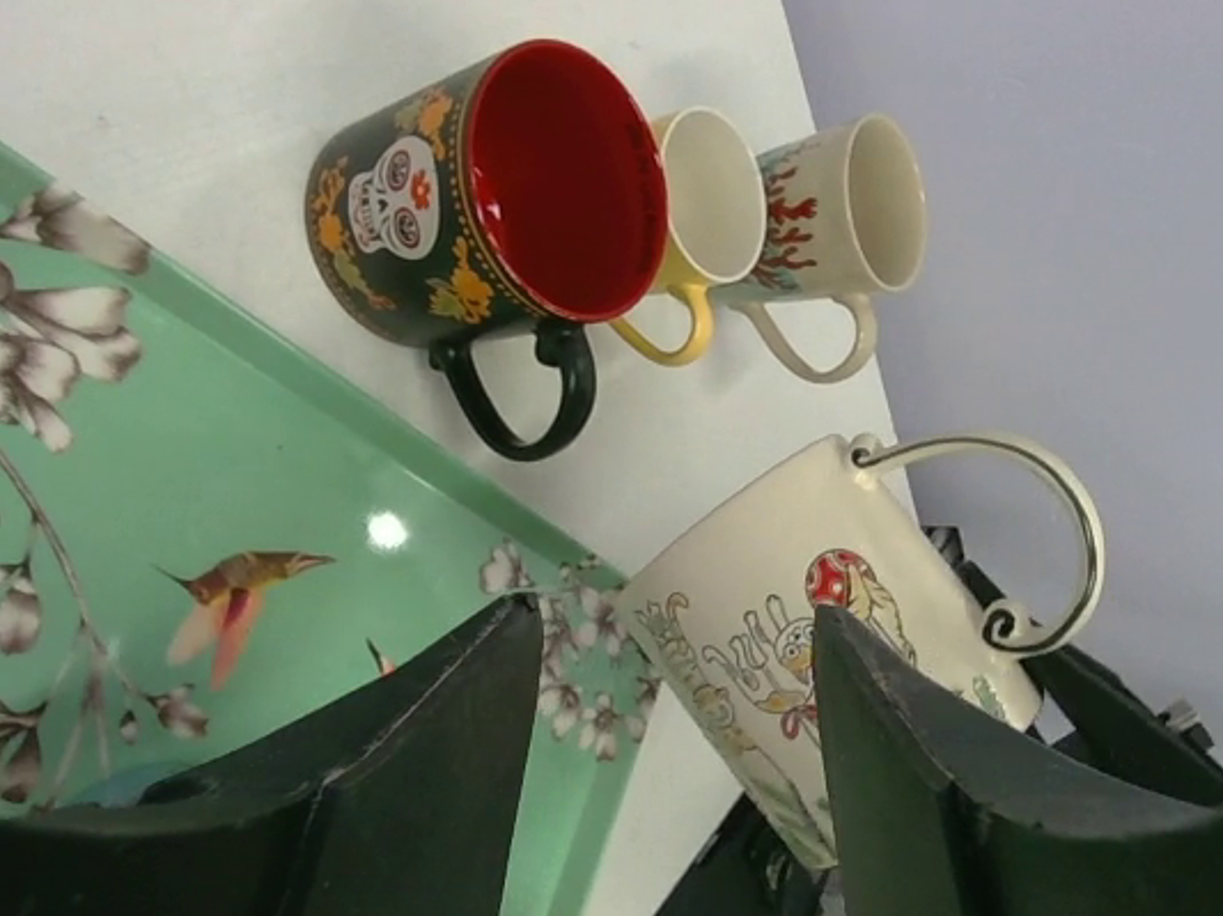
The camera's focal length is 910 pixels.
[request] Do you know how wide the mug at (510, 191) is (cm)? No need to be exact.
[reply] 14 centimeters
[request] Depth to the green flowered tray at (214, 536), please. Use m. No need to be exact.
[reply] 0.34 meters
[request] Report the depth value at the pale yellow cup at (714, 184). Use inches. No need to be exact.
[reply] 18 inches
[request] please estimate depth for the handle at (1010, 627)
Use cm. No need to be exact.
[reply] 28 centimeters
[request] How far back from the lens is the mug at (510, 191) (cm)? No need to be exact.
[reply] 41 centimeters
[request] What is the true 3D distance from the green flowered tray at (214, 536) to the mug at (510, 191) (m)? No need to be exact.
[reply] 0.20 meters
